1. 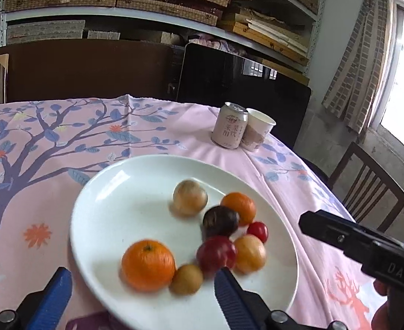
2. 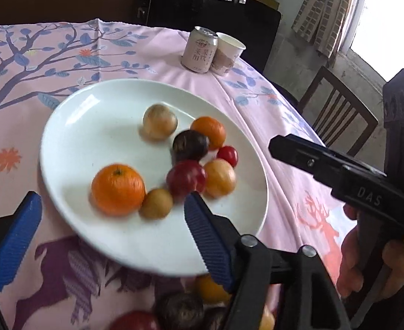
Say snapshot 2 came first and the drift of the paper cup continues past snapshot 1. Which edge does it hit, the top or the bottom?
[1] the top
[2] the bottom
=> 2
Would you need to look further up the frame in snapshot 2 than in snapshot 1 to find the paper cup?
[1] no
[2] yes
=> 2
